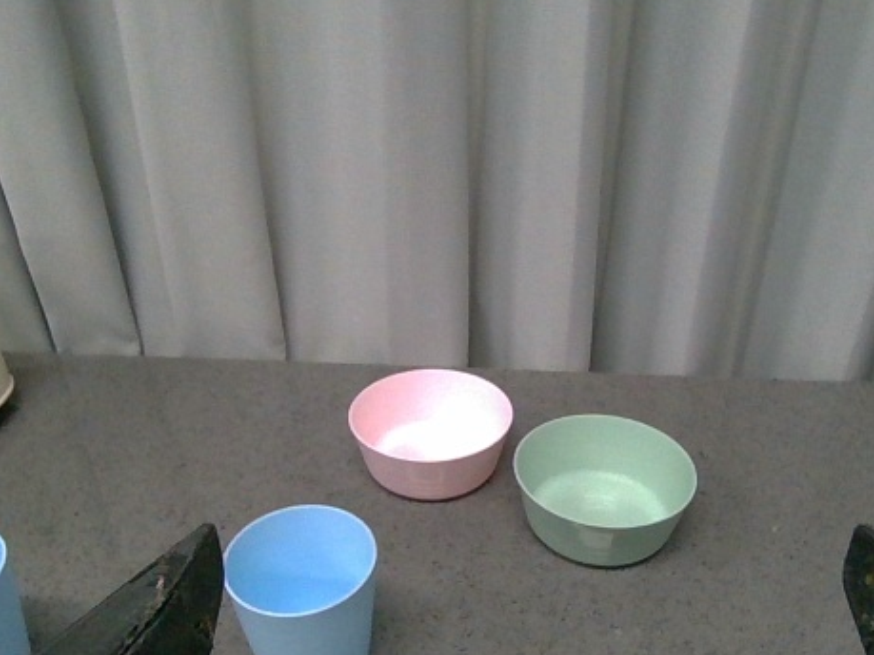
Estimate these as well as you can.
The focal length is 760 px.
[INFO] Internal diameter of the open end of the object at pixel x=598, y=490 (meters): 0.112
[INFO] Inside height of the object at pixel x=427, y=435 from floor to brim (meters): 0.044
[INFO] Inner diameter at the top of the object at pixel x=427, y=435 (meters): 0.115
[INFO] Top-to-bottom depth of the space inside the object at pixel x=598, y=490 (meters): 0.042
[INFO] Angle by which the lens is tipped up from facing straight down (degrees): 63
